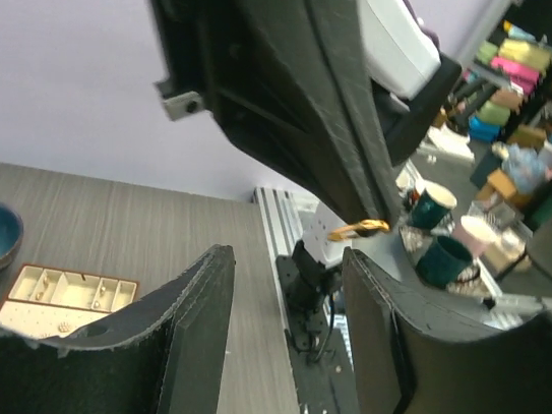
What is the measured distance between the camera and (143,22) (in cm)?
65.0

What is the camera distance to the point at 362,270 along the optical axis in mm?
114

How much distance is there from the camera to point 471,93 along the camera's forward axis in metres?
1.424

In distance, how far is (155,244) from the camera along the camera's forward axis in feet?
2.284

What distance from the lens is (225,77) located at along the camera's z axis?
0.152 m

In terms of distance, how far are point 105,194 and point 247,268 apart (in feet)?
0.968

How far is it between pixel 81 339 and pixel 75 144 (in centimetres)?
80.0

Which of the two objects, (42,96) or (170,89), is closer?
(170,89)

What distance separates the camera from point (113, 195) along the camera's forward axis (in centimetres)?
75.2

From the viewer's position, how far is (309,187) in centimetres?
15.2

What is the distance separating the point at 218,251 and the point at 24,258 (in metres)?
0.577

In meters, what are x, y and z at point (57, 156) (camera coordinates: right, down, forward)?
(-0.417, -0.097, 0.777)

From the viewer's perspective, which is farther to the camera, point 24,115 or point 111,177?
point 111,177

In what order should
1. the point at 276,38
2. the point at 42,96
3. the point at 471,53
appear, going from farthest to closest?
the point at 471,53, the point at 42,96, the point at 276,38

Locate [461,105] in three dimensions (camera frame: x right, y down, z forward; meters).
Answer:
(0.702, -0.386, 1.472)

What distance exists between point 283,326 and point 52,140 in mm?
542

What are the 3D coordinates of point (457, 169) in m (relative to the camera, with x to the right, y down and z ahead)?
(1.781, -0.369, 3.810)

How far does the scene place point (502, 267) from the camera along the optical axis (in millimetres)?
2653

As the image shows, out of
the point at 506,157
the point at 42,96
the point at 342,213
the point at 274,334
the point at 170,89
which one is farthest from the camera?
the point at 506,157

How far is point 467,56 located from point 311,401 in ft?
2.258

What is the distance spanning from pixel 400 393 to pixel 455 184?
12.436 feet

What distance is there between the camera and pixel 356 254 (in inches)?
5.11

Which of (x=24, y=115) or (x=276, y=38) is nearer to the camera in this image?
(x=276, y=38)
